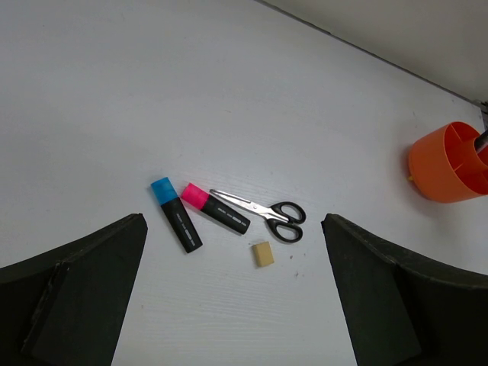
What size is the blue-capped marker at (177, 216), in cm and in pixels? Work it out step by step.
Real span ≈ 10.2 cm
Opposite edges: (158, 180), (194, 249)
Apparent span = √((194 - 158)² + (249 - 180)²) = 78 px
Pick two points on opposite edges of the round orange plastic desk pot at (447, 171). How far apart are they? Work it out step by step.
Real span ≈ 13.8 cm
Opposite edges: (441, 128), (457, 201)
Apparent span = √((457 - 441)² + (201 - 128)²) = 75 px
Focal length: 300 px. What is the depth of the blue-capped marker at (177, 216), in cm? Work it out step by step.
Depth = focal length × real span / apparent span = 300 × 10.2 / 78 = 39.2 cm
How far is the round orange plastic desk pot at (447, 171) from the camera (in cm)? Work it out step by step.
Depth = focal length × real span / apparent span = 300 × 13.8 / 75 = 55.2 cm
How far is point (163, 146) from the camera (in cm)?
42.6
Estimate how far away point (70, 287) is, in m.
0.087
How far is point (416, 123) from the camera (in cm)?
67.4
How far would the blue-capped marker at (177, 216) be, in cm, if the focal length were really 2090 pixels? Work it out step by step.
Depth = focal length × real span / apparent span = 2090 × 10.2 / 78 = 273.3 cm
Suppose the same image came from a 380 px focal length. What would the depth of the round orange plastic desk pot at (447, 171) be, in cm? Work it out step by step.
Depth = focal length × real span / apparent span = 380 × 13.8 / 75 = 69.9 cm
